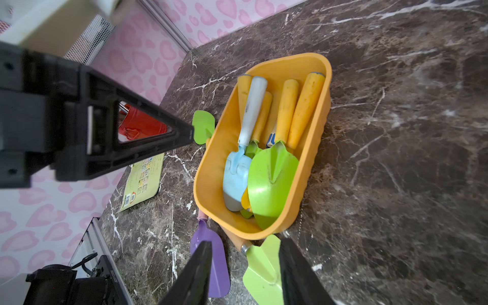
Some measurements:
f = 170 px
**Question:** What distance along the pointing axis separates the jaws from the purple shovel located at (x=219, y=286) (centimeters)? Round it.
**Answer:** About 8 centimeters.

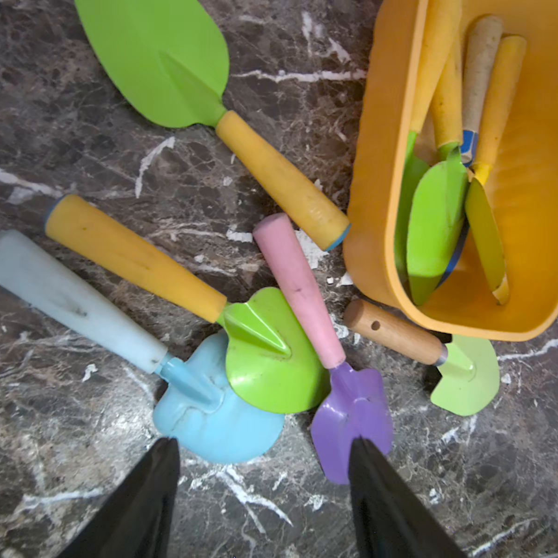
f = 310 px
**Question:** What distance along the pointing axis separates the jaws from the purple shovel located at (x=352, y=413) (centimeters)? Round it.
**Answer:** About 9 centimeters.

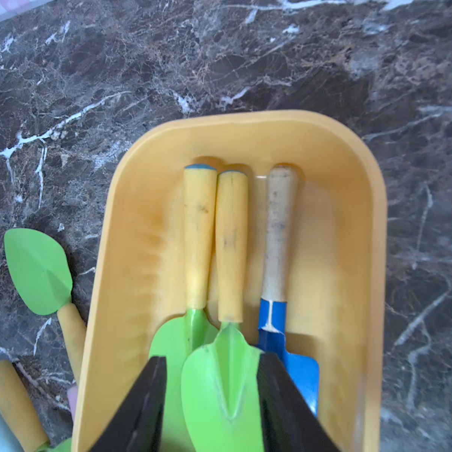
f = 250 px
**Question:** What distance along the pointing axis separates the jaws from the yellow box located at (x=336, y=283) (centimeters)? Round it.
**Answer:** About 8 centimeters.

